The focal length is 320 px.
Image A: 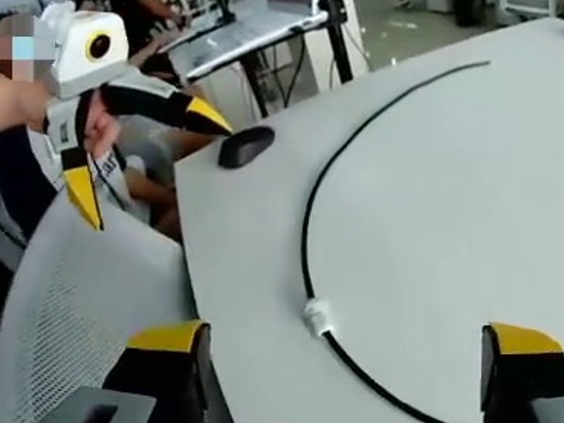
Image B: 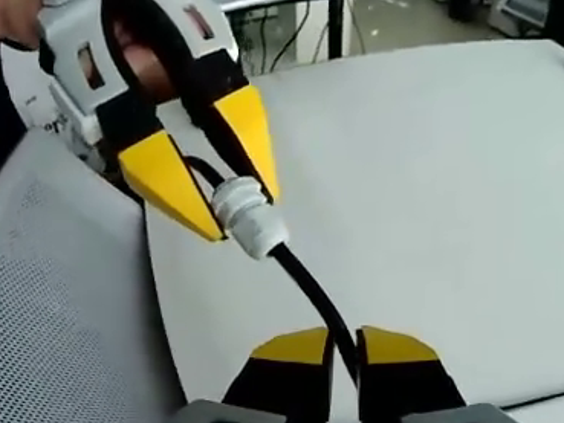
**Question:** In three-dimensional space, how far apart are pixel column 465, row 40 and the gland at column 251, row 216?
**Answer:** 308.6 cm

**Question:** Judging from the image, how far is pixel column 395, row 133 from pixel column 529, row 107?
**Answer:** 30.0 cm

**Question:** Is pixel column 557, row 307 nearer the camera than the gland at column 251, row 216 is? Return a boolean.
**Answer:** false

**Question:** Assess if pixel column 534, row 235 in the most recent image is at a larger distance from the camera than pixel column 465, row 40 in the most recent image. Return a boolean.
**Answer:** false

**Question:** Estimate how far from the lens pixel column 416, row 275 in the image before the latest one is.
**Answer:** 26.6 cm

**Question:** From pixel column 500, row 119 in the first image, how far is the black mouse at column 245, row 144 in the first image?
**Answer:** 37.7 cm

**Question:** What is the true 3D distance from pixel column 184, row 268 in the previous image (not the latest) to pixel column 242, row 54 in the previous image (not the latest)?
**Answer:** 34.4 cm

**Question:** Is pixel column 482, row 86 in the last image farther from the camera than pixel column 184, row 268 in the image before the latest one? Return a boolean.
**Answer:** true

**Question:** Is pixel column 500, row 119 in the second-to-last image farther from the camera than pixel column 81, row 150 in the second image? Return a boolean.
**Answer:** false

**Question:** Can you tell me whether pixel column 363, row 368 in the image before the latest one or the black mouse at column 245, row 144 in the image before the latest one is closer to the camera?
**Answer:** pixel column 363, row 368 in the image before the latest one

